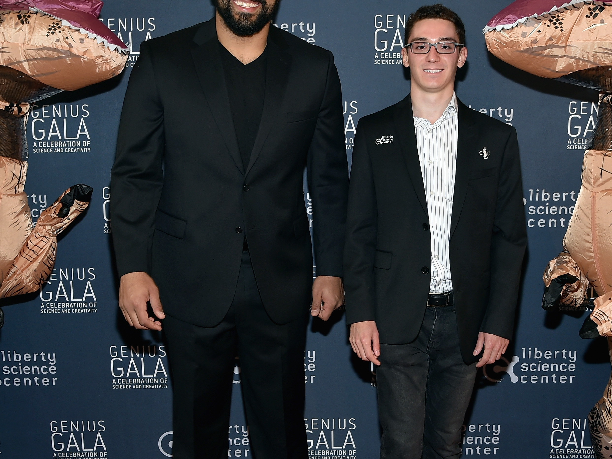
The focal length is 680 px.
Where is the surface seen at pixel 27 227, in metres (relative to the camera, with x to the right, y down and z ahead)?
(-0.92, -0.01, 2.29)

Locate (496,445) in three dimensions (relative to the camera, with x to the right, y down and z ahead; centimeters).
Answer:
(85, 96, 299)

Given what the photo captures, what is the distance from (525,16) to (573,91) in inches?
37.0

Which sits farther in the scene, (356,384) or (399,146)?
(356,384)

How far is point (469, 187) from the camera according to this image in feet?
6.90

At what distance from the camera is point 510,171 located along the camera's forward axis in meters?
2.16

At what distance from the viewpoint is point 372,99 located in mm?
2838

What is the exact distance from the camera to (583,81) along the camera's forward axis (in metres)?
2.10

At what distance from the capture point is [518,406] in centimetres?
297

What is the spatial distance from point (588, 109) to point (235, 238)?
1646mm

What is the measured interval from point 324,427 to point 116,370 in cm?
95

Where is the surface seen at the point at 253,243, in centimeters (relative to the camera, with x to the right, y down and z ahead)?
(-16, 4, 215)

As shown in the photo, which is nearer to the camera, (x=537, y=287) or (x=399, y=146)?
(x=399, y=146)

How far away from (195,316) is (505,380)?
1.51 m

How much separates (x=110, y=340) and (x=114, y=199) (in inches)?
41.2

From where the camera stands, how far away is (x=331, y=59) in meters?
2.29

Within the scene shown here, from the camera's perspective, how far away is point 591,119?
282 cm

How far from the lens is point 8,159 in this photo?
2233 millimetres

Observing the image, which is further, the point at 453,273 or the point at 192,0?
the point at 192,0

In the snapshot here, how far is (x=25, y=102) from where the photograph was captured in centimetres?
230

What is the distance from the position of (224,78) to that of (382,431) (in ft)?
4.03
